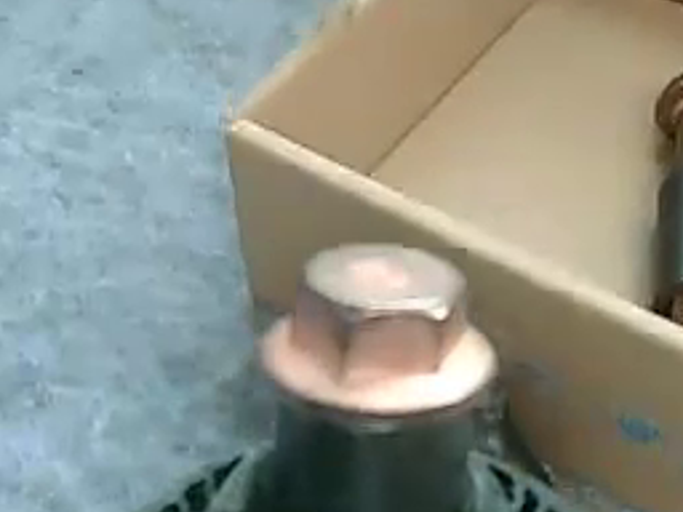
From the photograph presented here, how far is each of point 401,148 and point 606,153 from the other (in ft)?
0.17

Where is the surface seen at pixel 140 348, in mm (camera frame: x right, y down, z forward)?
(-43, 20, 262)

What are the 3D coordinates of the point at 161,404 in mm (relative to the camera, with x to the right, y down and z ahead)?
(-37, 31, 252)

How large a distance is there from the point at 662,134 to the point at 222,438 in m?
0.14

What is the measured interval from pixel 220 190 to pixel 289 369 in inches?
7.36

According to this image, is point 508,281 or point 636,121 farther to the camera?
point 636,121

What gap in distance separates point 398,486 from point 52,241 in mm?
191

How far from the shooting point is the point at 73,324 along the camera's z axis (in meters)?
0.27

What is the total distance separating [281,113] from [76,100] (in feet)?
0.30

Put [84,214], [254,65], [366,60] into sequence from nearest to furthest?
[366,60]
[84,214]
[254,65]

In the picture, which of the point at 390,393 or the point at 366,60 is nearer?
the point at 390,393

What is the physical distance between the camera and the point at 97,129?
1.011ft

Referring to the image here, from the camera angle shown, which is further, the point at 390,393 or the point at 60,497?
the point at 60,497

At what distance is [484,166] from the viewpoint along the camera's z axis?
29.3 cm

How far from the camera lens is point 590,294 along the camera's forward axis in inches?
7.91

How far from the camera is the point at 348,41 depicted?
0.845 feet

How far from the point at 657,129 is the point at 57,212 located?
0.15 metres

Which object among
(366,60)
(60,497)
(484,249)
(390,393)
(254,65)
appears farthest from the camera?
(254,65)

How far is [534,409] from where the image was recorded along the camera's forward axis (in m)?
0.23

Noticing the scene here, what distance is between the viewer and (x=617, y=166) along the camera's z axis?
0.958ft

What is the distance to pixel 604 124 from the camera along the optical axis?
302mm

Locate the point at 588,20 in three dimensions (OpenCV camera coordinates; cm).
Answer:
(6.8, -6.5, 32.8)

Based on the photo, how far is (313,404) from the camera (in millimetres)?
106
